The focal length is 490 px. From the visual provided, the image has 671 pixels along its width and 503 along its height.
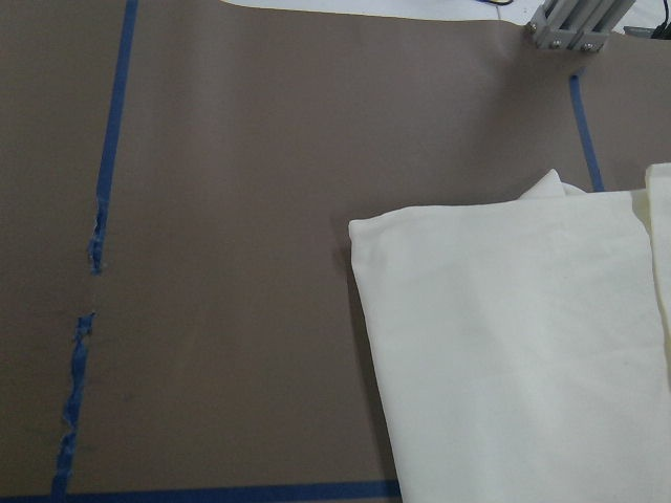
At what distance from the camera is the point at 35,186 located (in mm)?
349

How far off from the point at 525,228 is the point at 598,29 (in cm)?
21.8

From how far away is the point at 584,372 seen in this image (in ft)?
1.138

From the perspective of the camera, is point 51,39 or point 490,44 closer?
point 51,39

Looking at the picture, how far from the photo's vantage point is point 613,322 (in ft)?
1.206

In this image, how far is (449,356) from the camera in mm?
341

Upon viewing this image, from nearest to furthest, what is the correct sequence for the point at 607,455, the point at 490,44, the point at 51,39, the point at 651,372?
the point at 607,455 → the point at 651,372 → the point at 51,39 → the point at 490,44

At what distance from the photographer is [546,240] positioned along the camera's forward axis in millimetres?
384

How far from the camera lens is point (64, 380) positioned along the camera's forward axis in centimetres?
30.5

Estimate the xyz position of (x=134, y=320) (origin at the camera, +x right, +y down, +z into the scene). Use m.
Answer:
(-0.134, 0.044, 0.324)

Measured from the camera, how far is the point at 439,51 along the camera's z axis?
1.464 ft

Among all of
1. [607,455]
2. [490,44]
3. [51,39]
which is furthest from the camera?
[490,44]

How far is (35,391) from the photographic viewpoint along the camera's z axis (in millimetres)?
300

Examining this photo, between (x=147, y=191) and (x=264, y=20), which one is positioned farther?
(x=264, y=20)

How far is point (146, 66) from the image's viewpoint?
399 millimetres

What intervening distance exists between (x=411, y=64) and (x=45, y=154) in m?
0.308

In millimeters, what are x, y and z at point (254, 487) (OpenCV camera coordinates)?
(-50, 142, 296)

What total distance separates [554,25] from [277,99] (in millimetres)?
261

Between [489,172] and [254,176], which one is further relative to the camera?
[489,172]

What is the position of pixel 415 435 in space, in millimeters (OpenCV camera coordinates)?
(52, 117, 316)

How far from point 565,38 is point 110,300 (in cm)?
44.9

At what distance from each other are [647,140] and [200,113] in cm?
39.3

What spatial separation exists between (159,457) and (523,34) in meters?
0.473
